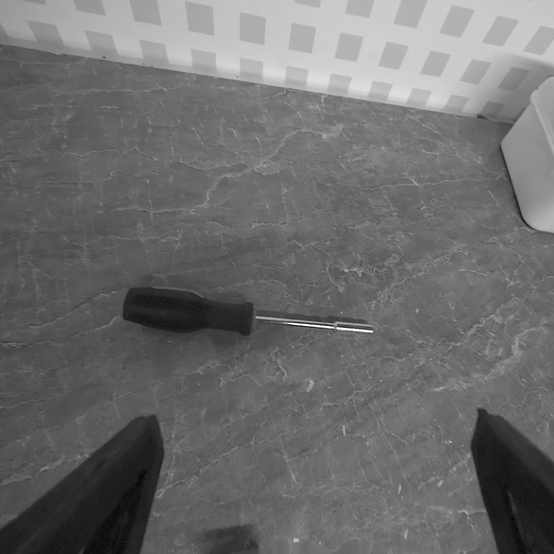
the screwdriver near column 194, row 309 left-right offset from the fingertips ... left: 85 millimetres
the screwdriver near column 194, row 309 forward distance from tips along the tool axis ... 132 millimetres
